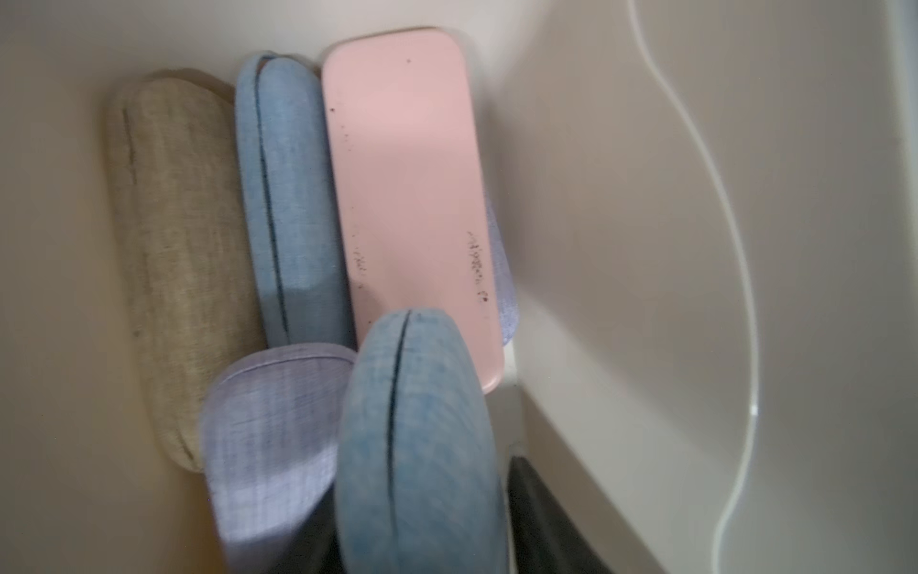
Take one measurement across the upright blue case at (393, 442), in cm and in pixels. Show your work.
True size ~ 3.5 cm
Edges: (338, 444), (493, 440)
Size in pixels = sqrt((493 - 338)**2 + (444 - 440)**2) = 155 px
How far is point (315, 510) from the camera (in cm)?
7.1
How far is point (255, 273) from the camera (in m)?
0.138
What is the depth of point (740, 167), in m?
0.093
